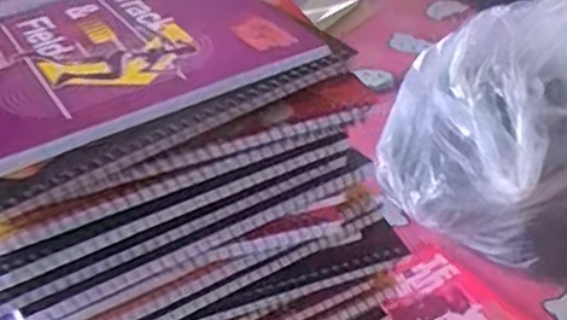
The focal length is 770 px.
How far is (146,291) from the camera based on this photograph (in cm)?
38.7

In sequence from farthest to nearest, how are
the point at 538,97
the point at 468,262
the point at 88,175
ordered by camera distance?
the point at 468,262 → the point at 538,97 → the point at 88,175

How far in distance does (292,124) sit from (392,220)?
528 millimetres

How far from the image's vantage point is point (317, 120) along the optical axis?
382 mm

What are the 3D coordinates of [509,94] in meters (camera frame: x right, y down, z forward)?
(0.216, -0.062, 0.727)

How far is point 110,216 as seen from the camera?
0.358 meters

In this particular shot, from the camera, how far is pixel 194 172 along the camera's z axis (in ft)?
1.221

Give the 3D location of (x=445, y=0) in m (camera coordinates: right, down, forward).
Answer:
(0.293, -0.287, 1.369)

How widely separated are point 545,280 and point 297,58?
0.508 meters

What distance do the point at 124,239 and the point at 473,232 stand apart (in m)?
0.495

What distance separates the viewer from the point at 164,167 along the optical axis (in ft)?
1.197

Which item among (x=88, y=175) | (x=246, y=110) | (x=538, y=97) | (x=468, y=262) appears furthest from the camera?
(x=468, y=262)

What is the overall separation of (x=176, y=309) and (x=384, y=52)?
3.072ft

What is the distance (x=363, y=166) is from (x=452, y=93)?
0.422m

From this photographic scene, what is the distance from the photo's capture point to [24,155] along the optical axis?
12.87 inches

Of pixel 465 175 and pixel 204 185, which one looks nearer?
pixel 204 185

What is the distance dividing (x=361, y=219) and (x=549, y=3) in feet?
1.809

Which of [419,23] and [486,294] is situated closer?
[486,294]

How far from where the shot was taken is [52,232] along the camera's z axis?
349 mm

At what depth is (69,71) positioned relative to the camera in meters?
0.379

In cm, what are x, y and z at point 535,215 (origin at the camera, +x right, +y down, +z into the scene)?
(25.4, 5.6, 77.1)

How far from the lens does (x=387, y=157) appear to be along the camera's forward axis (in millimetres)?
863

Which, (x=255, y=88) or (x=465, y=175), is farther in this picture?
(x=465, y=175)
